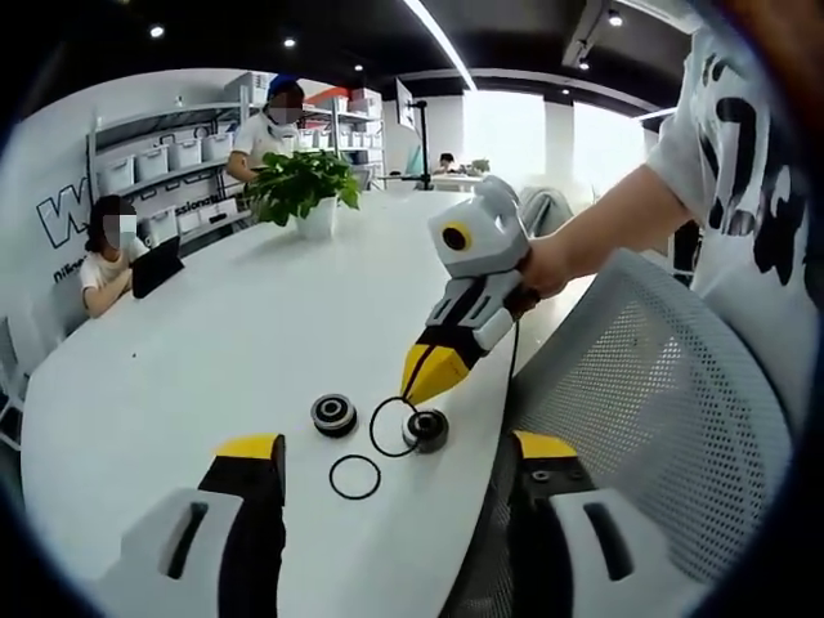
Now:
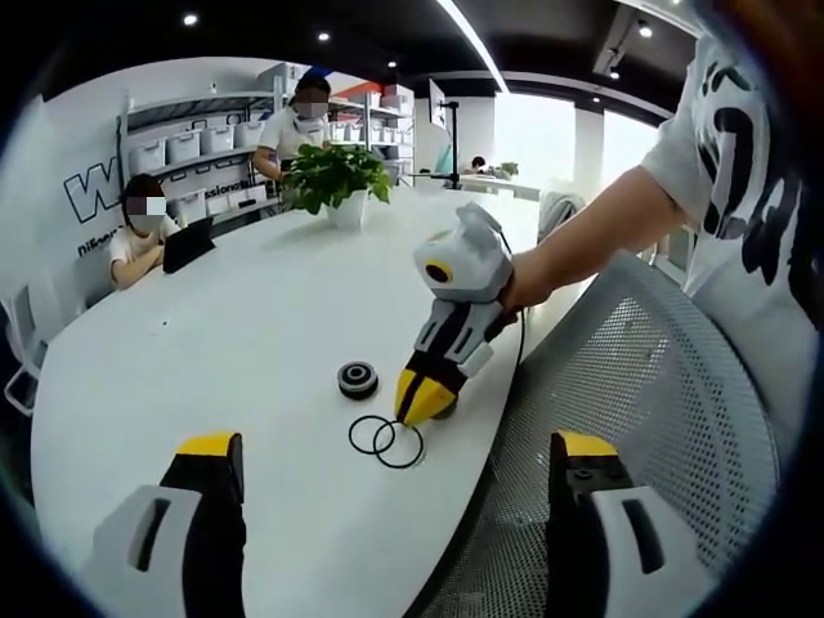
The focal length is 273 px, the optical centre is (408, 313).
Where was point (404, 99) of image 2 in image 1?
[372, 102]
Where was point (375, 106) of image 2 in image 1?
[343, 111]
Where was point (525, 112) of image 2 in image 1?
[494, 108]
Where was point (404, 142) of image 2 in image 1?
[374, 145]
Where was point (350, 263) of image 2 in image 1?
[321, 276]
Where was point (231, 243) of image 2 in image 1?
[200, 262]
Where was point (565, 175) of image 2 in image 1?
[537, 169]
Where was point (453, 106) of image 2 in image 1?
[422, 105]
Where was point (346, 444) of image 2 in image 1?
[329, 488]
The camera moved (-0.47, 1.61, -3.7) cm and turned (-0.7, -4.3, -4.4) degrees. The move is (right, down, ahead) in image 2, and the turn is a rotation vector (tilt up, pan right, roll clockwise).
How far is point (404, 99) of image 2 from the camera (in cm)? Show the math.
Match in image 1: (372, 102)
Lens distortion: too large to triangulate
Depth ≈ 341.5 cm
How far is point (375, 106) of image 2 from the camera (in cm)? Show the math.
Match in image 1: (343, 111)
Lens distortion: too large to triangulate
Depth ≈ 295.3 cm
